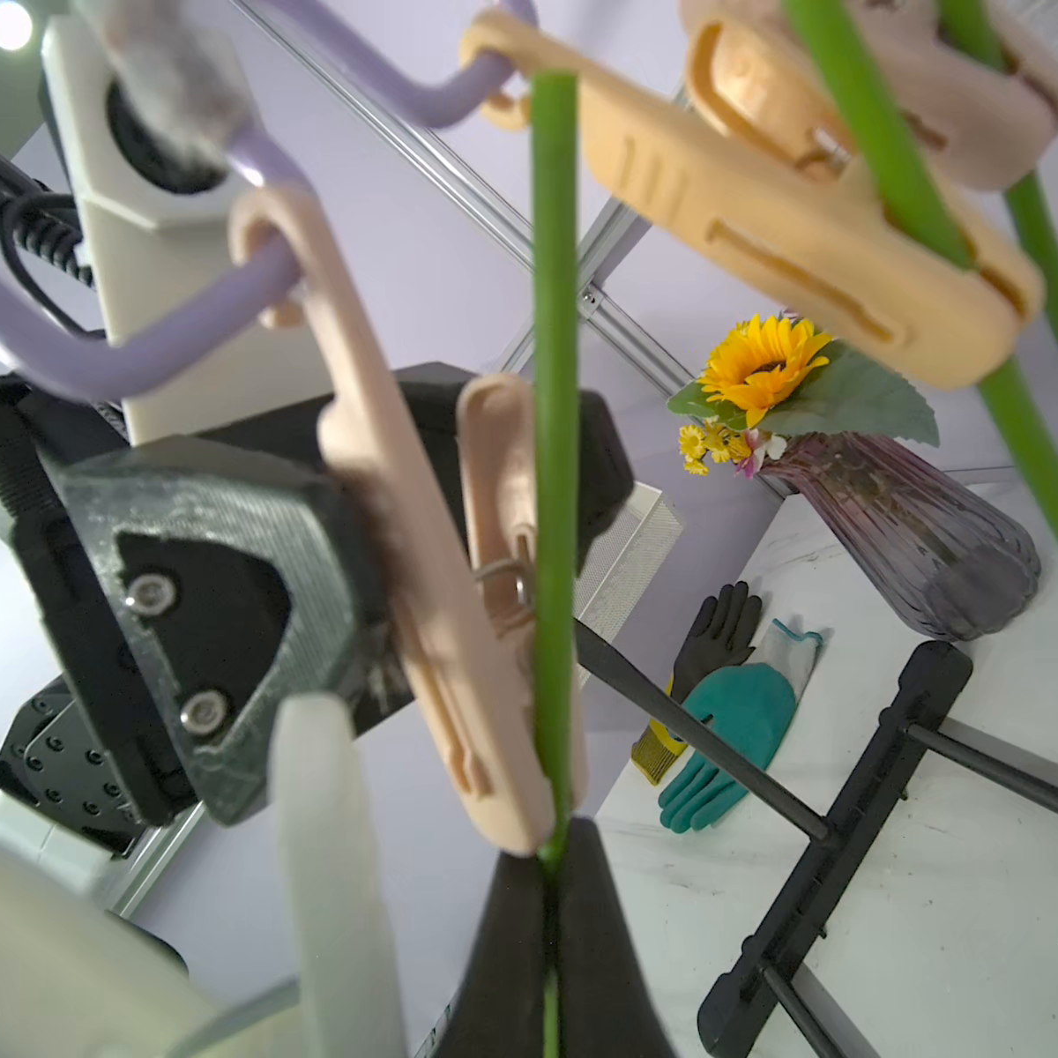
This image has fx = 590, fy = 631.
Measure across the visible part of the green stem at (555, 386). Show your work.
Actual size ≈ 8.8 cm
Edge pixels: (554, 70), (557, 867)
Size in the image = sqrt((557 - 554)^2 + (867 - 70)^2) = 797 px
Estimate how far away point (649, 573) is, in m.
0.648
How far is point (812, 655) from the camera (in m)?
0.566
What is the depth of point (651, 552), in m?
0.636
